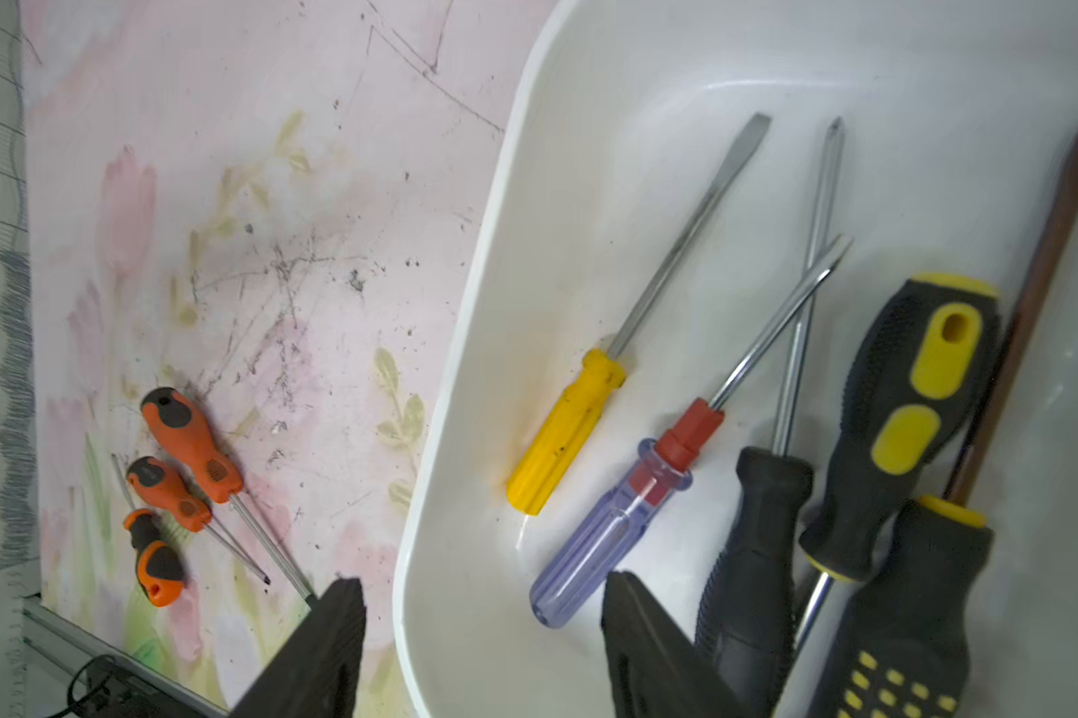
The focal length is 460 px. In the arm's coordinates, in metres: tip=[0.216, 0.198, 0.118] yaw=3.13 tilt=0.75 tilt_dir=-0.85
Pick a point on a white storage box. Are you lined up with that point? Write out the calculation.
White storage box: at (475, 295)
Spot straight below the gripper: (606, 502)
Error right in the picture ≈ -0.025 m
Error up in the picture ≈ 0.067 m
Picture right, in the arm's axes = (cos(yaw), sin(yaw)) = (cos(3.13), sin(3.13)) = (-1.000, 0.012)
Picture up, in the arm's axes = (-sin(yaw), cos(yaw)) = (-0.012, -1.000)
Move = error right * picture right + error up * picture up = -0.025 * (-1.000, 0.012) + 0.067 * (-0.012, -1.000) = (0.024, -0.067) m
Target = tip + move = (0.216, 0.198) + (0.024, -0.067) = (0.240, 0.131) m
Distance to move = sqrt(0.024^2 + (-0.067)^2) = 0.071 m
Lined up (within 0.02 m)? 0.071 >= 0.02, so no
